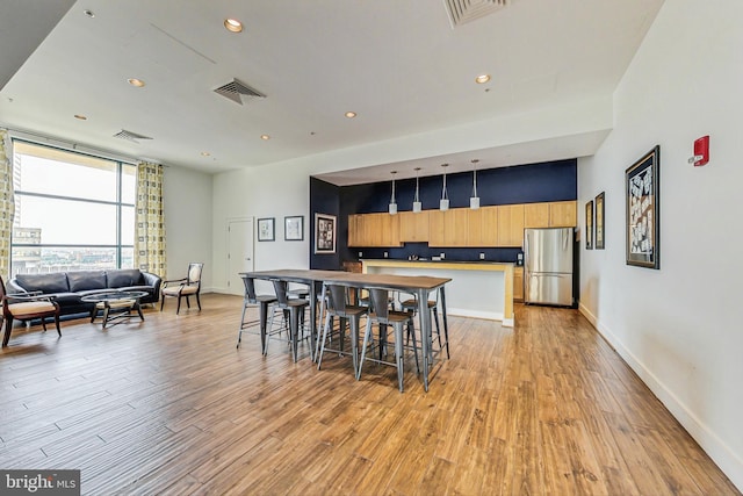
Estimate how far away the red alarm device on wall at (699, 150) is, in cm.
180.9
